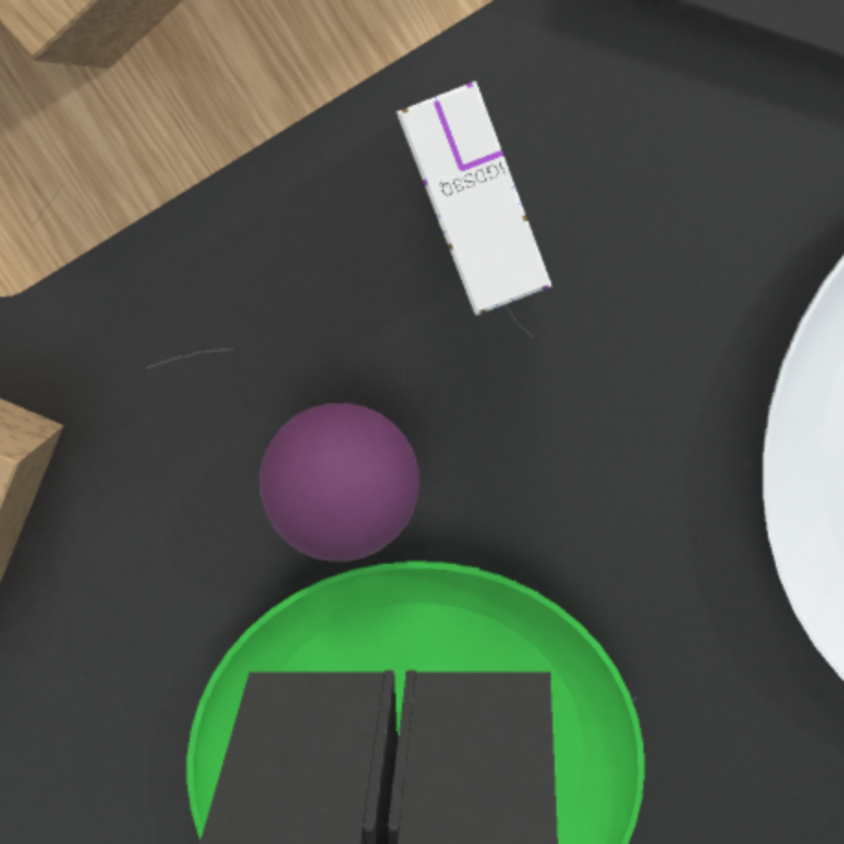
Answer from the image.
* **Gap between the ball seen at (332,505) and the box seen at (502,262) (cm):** 5.1 centimeters
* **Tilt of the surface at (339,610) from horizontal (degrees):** 23 deg
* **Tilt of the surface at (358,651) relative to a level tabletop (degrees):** 0 deg
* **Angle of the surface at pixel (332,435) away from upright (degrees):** 39 deg
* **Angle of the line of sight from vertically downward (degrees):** 14 deg
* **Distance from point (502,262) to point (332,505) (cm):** 11.1 centimeters
